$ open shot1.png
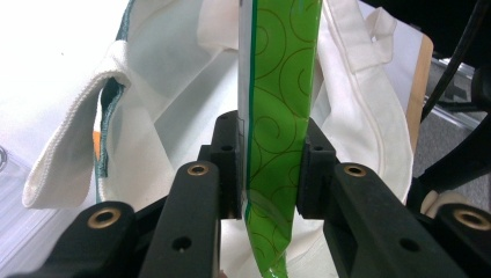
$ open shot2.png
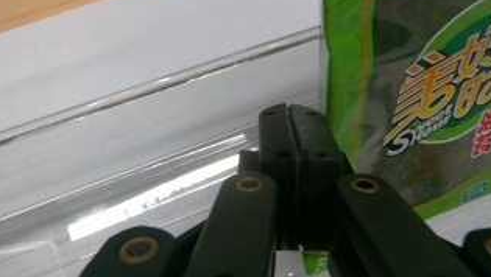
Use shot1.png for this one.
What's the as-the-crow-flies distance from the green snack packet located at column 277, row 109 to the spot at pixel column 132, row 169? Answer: 3.9 inches.
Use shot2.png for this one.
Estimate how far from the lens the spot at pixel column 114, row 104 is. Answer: 6.7 inches.
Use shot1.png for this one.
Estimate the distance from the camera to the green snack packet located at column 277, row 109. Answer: 3.2 inches.
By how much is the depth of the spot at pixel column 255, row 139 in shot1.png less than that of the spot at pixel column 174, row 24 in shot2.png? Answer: 3.6 inches.
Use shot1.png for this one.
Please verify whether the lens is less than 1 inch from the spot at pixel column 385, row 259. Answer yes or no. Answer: No.
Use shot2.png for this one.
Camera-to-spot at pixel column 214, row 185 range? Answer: 6.3 inches.
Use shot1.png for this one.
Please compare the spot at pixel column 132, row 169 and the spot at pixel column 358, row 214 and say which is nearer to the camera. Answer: The spot at pixel column 358, row 214.
